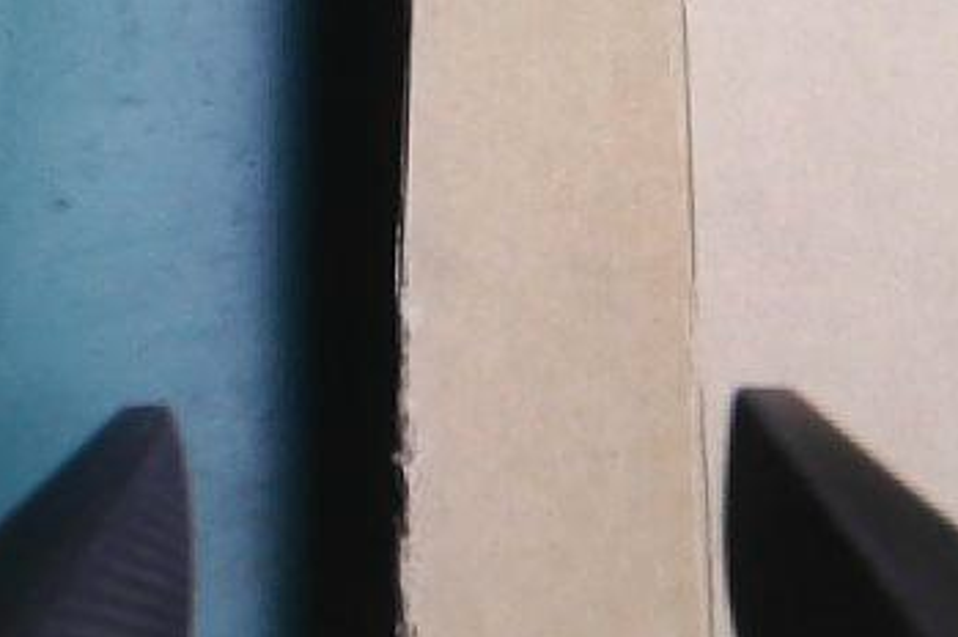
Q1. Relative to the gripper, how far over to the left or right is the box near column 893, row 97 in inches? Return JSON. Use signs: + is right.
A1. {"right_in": 4.7}

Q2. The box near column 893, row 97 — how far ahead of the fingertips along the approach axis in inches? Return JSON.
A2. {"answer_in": 9.4}

